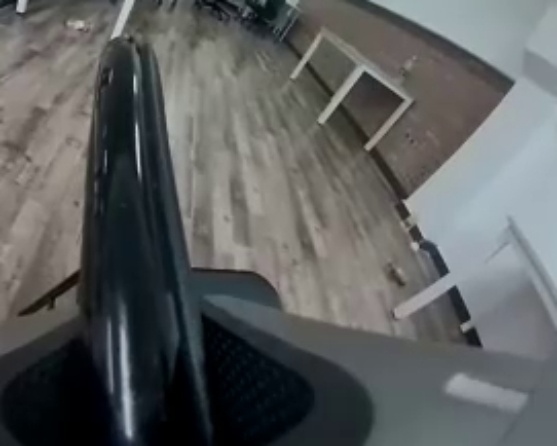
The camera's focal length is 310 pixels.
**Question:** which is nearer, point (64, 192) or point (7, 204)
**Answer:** Point (7, 204)

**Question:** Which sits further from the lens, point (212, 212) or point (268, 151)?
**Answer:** Point (268, 151)

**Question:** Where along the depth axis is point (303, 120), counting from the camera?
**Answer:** Roughly 2.96 m

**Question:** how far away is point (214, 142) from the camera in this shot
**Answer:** Roughly 1.70 m

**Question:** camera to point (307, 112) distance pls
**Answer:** Roughly 3.24 m

